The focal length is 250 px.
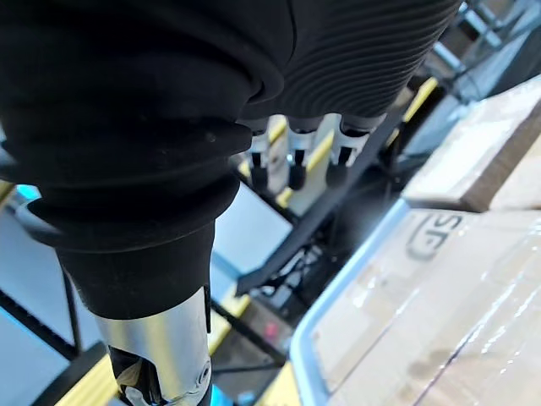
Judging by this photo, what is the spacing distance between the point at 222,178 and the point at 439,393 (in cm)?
19.2

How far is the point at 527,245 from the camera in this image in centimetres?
17.6

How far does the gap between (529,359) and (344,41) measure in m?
0.19

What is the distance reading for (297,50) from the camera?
0.06 meters

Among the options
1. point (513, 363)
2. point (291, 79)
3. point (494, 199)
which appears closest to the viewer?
point (291, 79)

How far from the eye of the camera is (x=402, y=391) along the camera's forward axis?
0.18m

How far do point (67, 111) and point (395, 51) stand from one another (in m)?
0.08

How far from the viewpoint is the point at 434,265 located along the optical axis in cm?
24.1

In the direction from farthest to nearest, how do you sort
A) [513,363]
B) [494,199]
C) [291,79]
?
[494,199] > [513,363] > [291,79]

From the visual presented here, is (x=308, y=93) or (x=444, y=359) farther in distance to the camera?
(x=444, y=359)

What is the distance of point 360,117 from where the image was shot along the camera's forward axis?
97mm

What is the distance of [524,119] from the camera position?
0.822 ft

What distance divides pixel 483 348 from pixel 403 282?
0.11 meters

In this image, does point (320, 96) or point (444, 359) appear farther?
point (444, 359)

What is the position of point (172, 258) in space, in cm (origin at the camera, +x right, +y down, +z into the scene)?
(-2.4, 1.1, 6.6)

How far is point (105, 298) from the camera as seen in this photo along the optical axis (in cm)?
6.7

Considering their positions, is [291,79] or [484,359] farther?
[484,359]

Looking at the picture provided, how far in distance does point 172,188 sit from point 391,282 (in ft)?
0.93

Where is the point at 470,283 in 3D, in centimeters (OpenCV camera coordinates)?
(15.5, 5.2, 19.5)

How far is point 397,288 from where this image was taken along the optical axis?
0.26m

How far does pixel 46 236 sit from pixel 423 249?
1.011ft

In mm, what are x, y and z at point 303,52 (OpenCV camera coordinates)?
(10, -42, 66)

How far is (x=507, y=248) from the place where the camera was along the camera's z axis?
189mm
